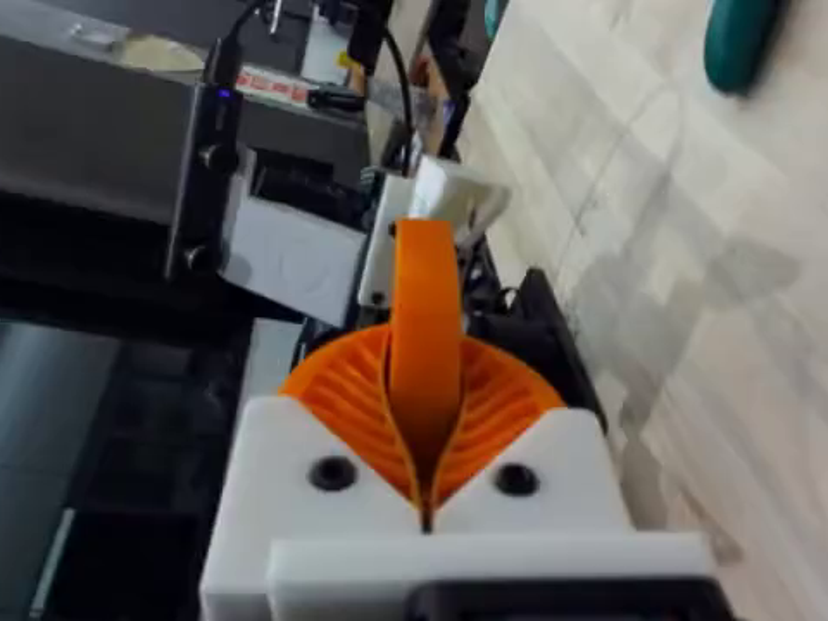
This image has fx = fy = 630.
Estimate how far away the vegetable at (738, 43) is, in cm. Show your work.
Real size ≈ 3.4 cm
Opposite edges: (704, 37), (766, 49)
Apparent size = sqrt((766 - 704)^2 + (49 - 37)^2) = 63 px
Distance from the camera = focal length * real size / apparent size = 630 * 3.4 / 63 = 34.0 cm
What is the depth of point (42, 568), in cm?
257.4
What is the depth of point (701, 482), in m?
0.339
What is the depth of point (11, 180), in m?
3.204
